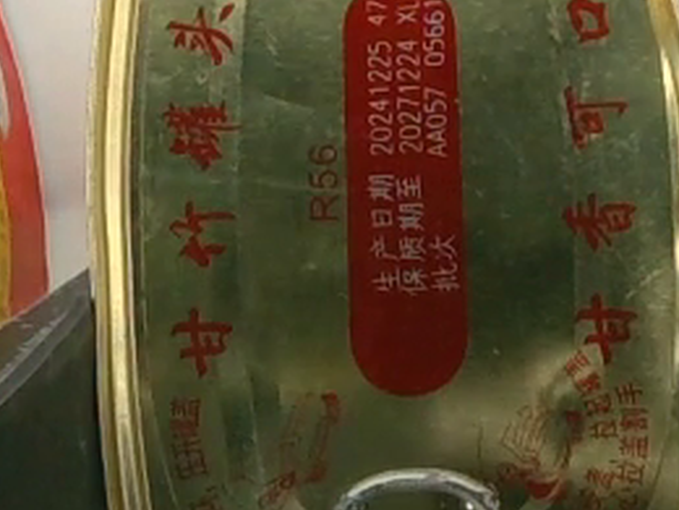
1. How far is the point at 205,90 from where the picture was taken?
Roughly 0.114 m.
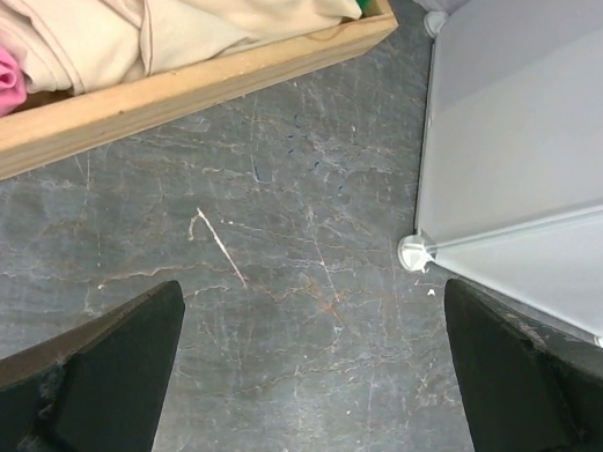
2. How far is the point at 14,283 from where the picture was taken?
Roughly 0.266 m.
